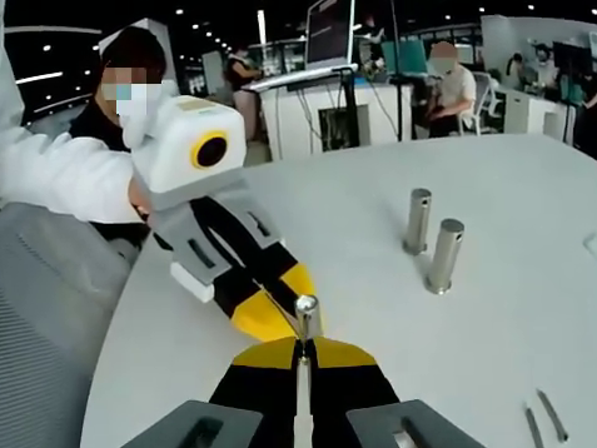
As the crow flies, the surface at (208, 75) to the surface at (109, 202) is 5105 mm.
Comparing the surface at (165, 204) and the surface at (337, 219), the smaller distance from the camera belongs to the surface at (165, 204).
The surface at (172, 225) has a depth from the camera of 160 mm.
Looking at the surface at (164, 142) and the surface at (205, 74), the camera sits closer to the surface at (164, 142).
